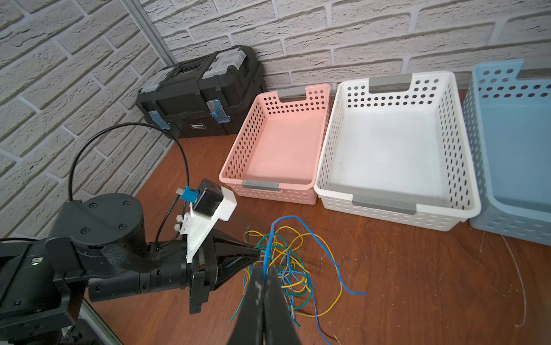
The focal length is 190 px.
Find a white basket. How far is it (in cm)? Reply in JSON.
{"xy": [397, 170], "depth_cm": 37.9}
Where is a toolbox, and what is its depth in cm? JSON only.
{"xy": [198, 96], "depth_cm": 52.8}
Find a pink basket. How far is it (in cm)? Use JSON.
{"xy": [270, 166], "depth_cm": 48.9}
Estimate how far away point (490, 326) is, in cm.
23.9
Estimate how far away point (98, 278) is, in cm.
19.8
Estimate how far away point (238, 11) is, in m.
0.544
